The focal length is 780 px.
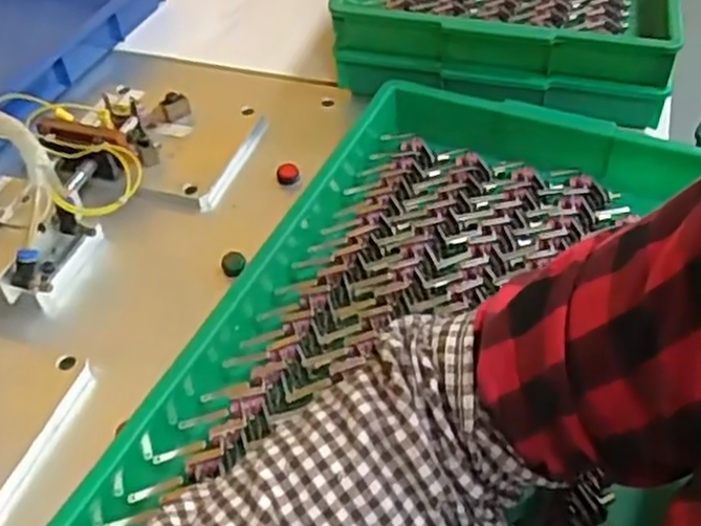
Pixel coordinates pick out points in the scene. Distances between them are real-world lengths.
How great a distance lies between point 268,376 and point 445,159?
22.9 cm

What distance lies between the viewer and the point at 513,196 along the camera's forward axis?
22.16 inches

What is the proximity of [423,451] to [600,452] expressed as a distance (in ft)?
0.235

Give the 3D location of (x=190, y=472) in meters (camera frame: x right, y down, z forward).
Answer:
(-0.085, 0.112, 0.439)

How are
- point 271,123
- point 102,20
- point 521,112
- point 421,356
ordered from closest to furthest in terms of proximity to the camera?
point 421,356, point 521,112, point 271,123, point 102,20

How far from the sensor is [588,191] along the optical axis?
0.563m

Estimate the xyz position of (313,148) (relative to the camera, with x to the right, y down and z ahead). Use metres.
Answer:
(-0.032, -0.103, 0.700)

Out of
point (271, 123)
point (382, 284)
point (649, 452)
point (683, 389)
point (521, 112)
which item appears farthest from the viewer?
point (271, 123)

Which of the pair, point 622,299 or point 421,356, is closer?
point 622,299

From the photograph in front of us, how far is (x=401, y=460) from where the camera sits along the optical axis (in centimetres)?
33.2

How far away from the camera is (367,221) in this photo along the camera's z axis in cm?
55.5

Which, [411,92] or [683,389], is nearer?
[683,389]

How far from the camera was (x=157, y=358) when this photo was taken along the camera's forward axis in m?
0.528

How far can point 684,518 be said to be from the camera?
0.268 m

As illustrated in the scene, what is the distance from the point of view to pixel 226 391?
46.8cm

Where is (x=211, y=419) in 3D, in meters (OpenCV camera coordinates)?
(-0.078, 0.088, 0.458)

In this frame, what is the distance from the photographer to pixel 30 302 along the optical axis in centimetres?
54.7

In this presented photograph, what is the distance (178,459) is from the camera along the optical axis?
1.450 feet

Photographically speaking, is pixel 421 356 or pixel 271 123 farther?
pixel 271 123

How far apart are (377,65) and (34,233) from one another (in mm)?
301

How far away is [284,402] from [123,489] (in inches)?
3.74

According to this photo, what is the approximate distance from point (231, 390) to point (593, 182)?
0.988 ft

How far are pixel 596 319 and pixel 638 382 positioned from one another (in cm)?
2.7
